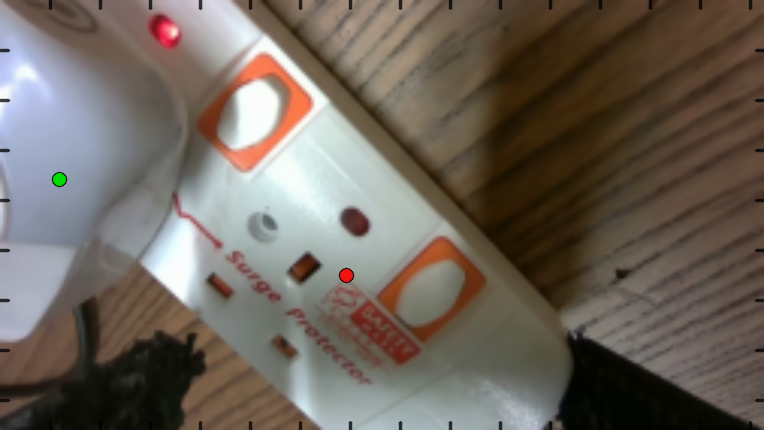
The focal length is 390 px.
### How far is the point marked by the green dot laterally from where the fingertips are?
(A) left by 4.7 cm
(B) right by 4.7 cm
A

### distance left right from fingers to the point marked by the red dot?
left by 0.7 cm

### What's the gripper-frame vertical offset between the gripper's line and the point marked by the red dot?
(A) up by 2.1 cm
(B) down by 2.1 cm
A

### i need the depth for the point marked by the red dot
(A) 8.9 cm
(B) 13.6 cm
A

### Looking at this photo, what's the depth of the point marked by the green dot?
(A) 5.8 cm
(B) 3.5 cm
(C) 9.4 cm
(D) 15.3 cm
A

